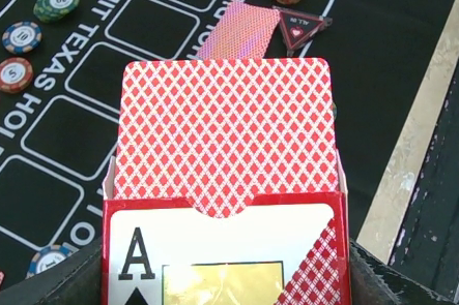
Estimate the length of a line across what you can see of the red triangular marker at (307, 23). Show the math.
Real span ≈ 5.7 cm
Edges: (282, 32), (328, 17)
Span in the image = √((328 - 282)² + (32 - 17)²) = 48 px
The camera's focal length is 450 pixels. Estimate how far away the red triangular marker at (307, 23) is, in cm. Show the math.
Distance from the camera = focal length × real span / span in the image = 450 × 5.7 / 48 = 53.4 cm
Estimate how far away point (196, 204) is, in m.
0.117
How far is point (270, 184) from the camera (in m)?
0.119
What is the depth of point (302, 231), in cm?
11.5
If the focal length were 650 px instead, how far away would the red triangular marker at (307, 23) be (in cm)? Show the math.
Distance from the camera = focal length × real span / span in the image = 650 × 5.7 / 48 = 77.2 cm
